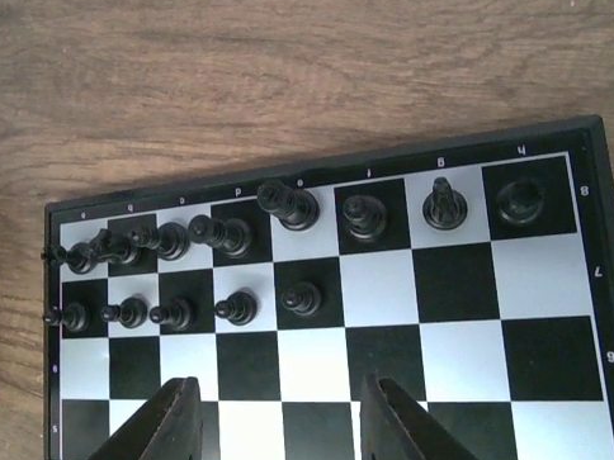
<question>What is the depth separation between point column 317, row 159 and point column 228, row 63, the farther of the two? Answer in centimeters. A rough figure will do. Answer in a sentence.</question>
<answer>That's about 4 cm.</answer>
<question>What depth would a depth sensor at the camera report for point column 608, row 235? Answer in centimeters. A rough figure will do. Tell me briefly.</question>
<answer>Estimated at 20 cm.</answer>
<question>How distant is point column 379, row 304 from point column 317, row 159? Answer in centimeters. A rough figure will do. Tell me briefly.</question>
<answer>Just about 7 cm.</answer>
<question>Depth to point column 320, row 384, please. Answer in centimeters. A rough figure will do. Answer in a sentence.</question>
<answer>It's 22 cm away.</answer>
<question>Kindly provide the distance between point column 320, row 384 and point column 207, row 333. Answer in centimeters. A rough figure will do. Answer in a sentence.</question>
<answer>I'd say 6 cm.</answer>
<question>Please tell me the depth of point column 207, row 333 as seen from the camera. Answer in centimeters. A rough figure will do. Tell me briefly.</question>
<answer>Close to 24 cm.</answer>
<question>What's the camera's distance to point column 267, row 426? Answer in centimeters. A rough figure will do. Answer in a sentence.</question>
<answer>Its depth is about 22 cm.</answer>
